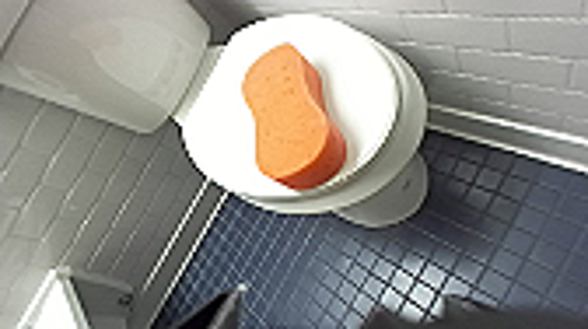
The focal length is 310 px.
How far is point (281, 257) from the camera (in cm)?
95.3
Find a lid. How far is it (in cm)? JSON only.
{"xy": [358, 89], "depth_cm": 45.2}
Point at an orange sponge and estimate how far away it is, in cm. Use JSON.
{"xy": [302, 148], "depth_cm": 39.1}
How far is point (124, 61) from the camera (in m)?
0.67
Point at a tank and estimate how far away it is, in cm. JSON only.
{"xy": [103, 54], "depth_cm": 64.2}
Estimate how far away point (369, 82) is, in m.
0.45
